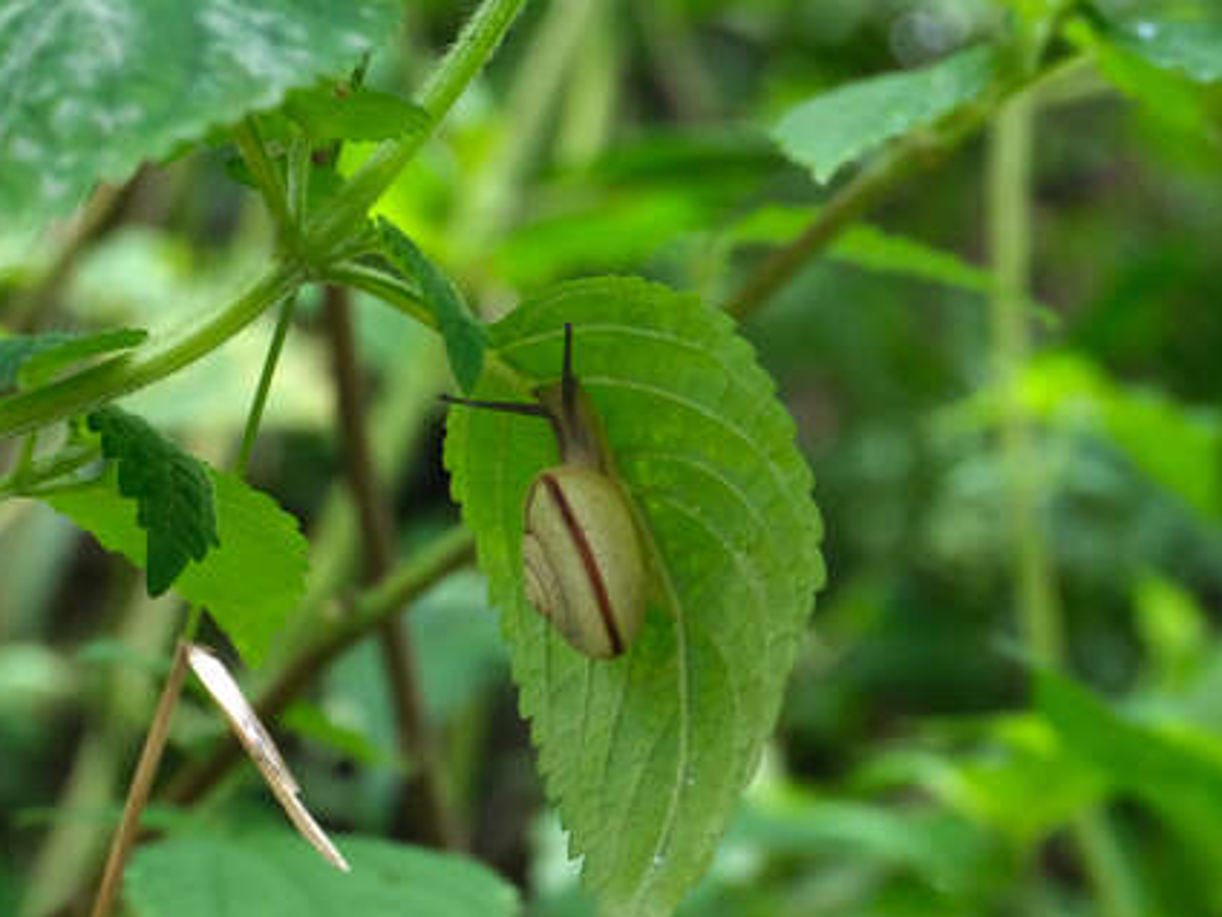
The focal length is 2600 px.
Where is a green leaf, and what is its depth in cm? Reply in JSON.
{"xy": [318, 906], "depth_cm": 32.0}
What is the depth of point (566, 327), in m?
0.230
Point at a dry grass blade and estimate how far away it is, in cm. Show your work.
Location: (260, 751)
Endpoints: (194, 647), (341, 869)
Size in pixels = sqrt((341 - 194)^2 + (869 - 647)^2) = 266 px
Physical size: about 2.4 cm
Depth = focal length * physical size / size in pixels = 2600 * 2.4 / 266 = 23.5 cm
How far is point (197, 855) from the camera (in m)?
0.325
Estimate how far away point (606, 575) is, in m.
0.237
